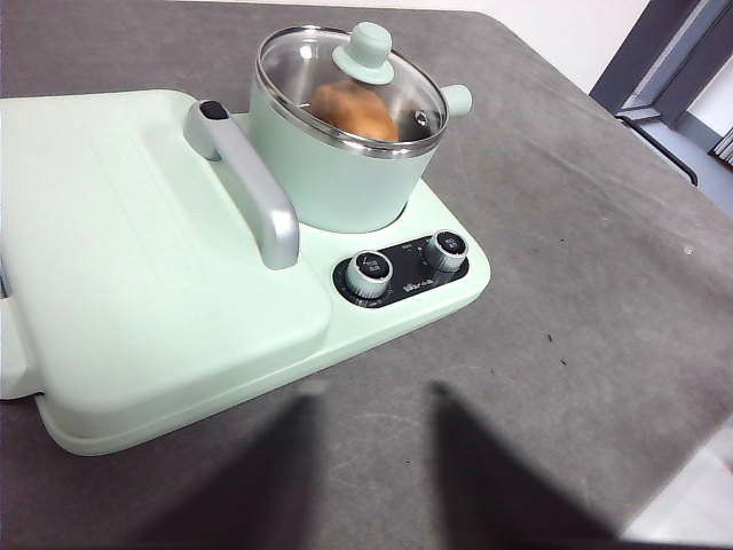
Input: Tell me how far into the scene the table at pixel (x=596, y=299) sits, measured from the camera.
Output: 0.572 m
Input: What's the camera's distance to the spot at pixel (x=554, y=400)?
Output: 0.461 m
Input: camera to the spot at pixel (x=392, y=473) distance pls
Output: 0.368 m
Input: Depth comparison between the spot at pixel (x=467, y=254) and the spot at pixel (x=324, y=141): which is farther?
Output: the spot at pixel (x=467, y=254)
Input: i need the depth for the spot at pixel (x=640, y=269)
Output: 0.638 m
